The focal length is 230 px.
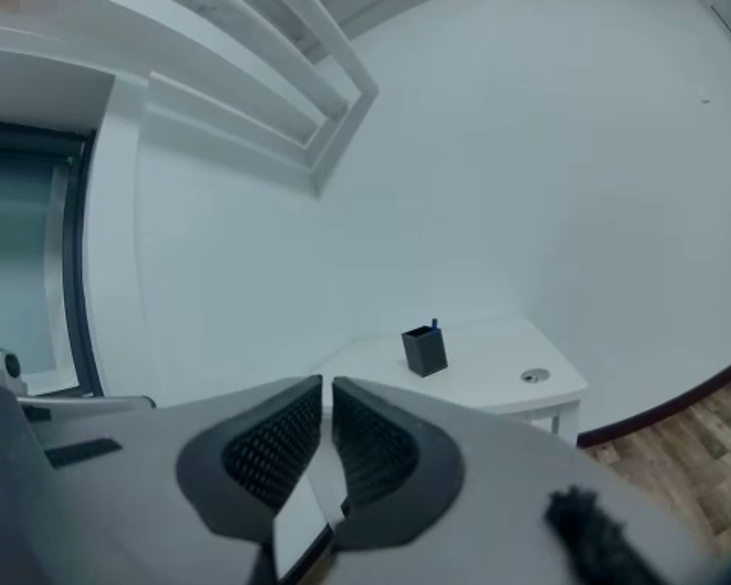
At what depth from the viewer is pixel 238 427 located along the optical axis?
0.206ft

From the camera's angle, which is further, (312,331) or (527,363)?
(312,331)

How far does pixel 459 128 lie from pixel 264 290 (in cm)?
107.7

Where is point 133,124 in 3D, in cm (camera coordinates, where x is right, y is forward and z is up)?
(-59.6, 31.4, 42.9)

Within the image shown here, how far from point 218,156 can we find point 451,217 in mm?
978

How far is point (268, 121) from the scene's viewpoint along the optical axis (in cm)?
90.9

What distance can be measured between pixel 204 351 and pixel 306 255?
623mm

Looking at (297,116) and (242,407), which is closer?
(242,407)

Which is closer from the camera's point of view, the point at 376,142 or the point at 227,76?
the point at 227,76

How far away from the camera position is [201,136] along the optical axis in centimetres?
57.2

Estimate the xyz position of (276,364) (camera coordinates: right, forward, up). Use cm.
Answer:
(-30.3, 75.8, -26.0)

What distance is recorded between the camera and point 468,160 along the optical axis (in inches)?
34.61

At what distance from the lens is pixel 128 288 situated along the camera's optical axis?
330 mm

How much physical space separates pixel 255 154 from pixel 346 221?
556 mm

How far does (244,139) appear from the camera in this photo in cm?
76.4

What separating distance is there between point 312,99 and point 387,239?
2.706 feet

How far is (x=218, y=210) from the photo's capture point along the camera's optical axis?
24.77 inches

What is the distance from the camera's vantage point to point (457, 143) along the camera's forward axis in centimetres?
88.0

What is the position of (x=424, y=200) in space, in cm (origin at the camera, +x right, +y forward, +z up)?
(27.3, 98.4, 40.7)

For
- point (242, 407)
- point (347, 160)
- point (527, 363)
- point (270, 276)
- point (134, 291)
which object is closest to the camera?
point (242, 407)

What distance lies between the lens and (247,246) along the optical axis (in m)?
0.72

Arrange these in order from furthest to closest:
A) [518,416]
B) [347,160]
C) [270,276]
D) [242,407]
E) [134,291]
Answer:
[347,160] > [270,276] > [518,416] > [134,291] > [242,407]

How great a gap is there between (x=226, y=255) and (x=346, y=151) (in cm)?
85.7
